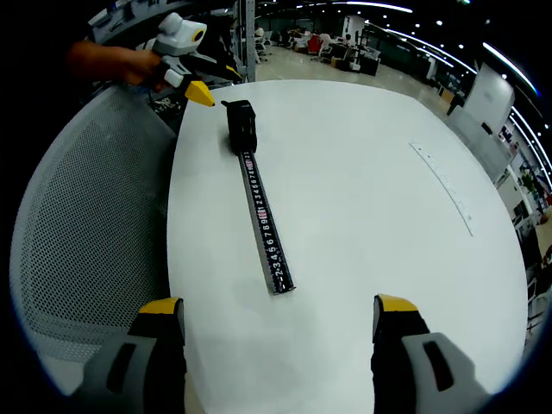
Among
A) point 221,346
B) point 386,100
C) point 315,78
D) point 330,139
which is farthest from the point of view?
point 315,78

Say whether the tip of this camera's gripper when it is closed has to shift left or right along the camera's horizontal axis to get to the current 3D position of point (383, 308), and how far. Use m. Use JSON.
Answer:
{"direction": "right", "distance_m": 0.054}

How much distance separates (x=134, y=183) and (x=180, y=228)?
11.2cm

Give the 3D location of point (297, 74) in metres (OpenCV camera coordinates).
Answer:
(0.340, -2.619, 2.697)

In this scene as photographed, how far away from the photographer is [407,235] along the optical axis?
0.788 feet

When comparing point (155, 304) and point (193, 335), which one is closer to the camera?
point (155, 304)

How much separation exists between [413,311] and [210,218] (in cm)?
25.1

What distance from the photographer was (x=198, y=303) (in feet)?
0.608

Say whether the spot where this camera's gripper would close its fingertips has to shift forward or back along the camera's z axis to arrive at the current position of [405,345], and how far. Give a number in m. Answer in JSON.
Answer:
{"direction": "back", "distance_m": 0.077}

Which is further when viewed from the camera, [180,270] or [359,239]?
[359,239]

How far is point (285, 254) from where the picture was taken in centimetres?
22.3

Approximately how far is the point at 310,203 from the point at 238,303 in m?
0.168

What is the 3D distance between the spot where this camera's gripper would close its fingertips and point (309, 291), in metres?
0.086

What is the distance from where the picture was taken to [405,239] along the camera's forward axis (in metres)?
0.237

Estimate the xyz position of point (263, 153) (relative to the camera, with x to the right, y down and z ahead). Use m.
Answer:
(-0.028, -0.108, 0.318)

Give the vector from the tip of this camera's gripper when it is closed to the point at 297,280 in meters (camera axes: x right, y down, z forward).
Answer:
(0.019, 0.018, 0.081)

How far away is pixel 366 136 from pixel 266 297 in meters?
0.402

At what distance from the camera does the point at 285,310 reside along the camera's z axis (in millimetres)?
187

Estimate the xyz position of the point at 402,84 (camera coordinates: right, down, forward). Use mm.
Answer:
(3534, -3688, 3322)

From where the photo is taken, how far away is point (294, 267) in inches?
8.45

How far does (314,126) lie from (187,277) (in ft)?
1.260

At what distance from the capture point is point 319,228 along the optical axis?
0.244 meters

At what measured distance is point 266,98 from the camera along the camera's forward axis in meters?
0.453

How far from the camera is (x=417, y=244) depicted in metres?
0.232

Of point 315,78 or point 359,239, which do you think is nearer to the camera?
point 359,239

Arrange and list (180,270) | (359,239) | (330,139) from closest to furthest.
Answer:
(180,270)
(359,239)
(330,139)

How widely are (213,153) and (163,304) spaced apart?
296 mm
